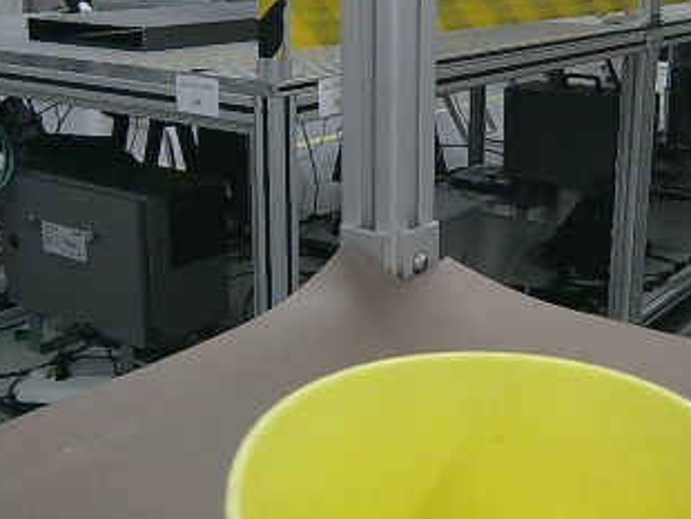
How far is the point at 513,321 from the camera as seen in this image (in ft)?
1.770

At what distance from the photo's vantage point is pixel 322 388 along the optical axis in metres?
0.156

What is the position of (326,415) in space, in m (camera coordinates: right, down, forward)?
(-0.003, 0.023, 0.158)

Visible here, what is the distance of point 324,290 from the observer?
0.602 m

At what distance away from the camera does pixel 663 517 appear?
5.98 inches

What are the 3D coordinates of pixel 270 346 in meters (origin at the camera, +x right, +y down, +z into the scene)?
(-0.036, 0.042, 0.510)

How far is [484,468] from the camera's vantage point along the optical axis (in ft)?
0.554

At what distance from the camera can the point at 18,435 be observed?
0.396 metres

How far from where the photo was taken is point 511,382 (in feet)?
0.542

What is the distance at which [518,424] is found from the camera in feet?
0.545

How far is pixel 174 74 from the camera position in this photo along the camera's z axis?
4.656 ft
